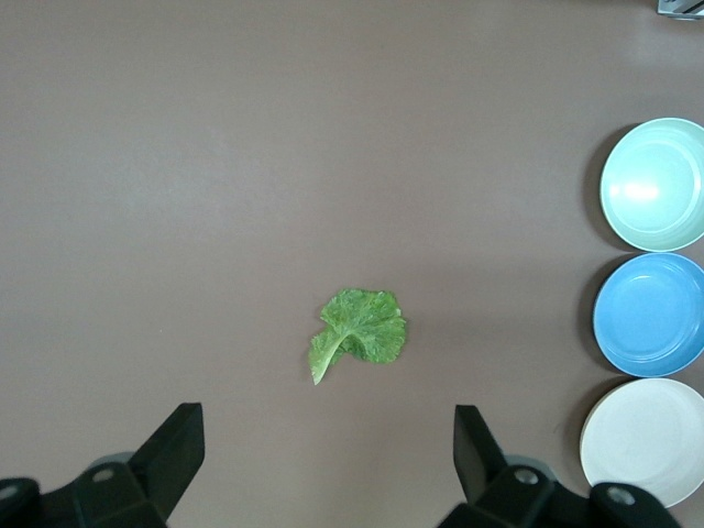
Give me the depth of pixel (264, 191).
~63.1 cm

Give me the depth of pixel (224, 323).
~65.1 cm

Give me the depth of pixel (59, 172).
~61.4 cm

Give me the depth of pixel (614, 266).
~67.0 cm

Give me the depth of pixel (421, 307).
~66.3 cm

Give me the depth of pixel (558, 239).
~66.1 cm

